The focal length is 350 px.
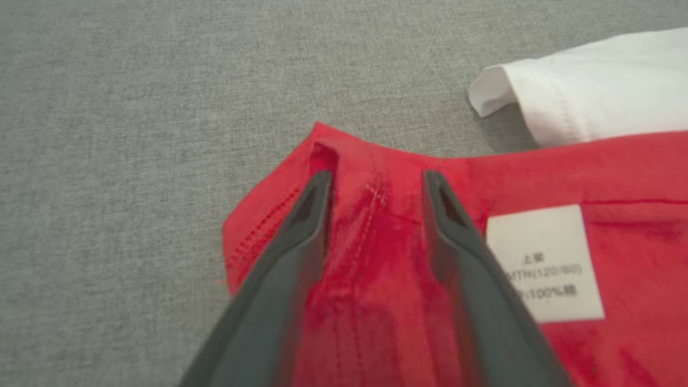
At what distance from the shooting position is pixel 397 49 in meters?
0.14

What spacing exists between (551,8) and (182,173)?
7.26 inches

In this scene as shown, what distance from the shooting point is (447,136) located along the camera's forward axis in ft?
0.42

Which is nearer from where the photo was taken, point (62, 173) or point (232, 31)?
point (62, 173)

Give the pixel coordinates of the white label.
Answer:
(545, 263)

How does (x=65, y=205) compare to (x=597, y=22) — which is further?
(x=597, y=22)

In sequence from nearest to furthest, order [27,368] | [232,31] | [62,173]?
[27,368], [62,173], [232,31]

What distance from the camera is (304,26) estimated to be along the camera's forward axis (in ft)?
0.49

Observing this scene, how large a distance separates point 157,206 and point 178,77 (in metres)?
0.06

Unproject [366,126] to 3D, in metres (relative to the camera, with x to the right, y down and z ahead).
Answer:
(0.009, -0.026, 0.131)

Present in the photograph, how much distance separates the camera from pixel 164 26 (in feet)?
0.49

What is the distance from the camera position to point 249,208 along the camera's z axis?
0.12 metres

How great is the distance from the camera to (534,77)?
0.387 feet

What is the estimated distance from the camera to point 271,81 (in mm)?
139

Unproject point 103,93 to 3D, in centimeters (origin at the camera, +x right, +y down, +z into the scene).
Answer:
(-9.5, -3.9, 13.6)

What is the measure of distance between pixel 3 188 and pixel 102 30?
0.250 feet

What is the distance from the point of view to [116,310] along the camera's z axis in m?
0.11

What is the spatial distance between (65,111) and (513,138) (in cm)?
17.4
